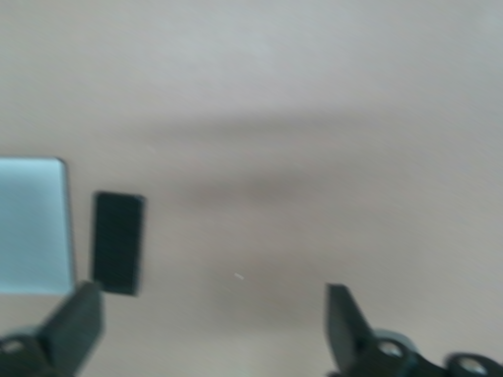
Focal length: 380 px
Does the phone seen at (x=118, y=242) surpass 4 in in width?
No

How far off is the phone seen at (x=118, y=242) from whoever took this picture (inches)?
22.3 in

